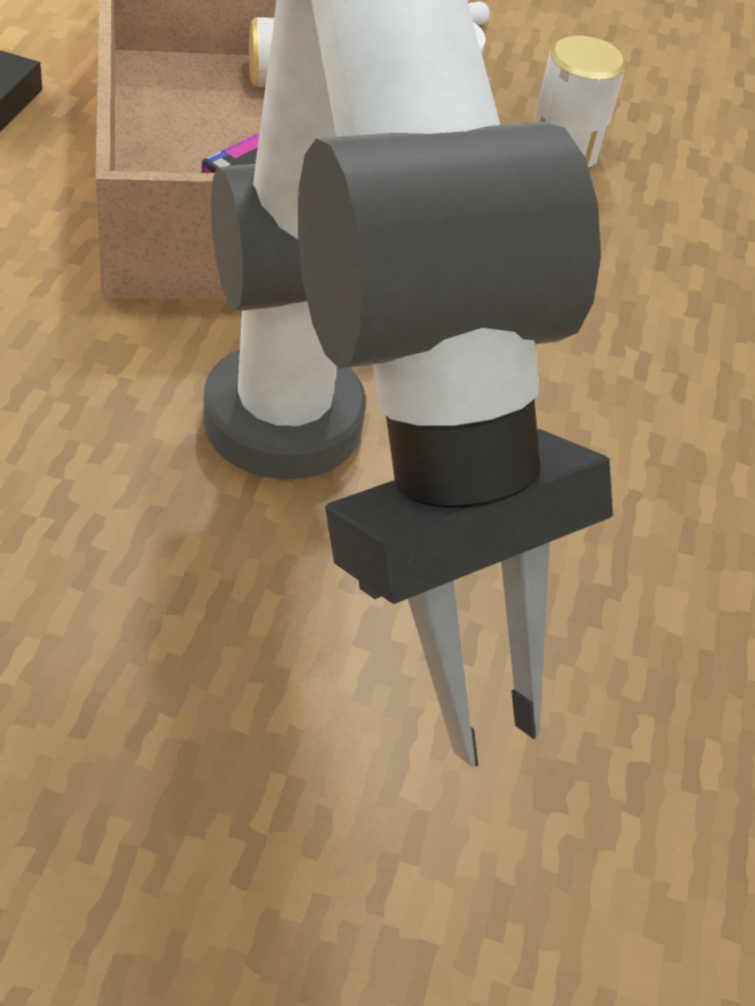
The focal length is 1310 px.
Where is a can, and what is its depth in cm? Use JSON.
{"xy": [581, 90], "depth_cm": 124.6}
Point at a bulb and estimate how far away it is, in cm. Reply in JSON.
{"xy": [479, 12], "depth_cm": 147.1}
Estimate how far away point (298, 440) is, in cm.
97.9
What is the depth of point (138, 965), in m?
0.743
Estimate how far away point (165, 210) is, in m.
1.051
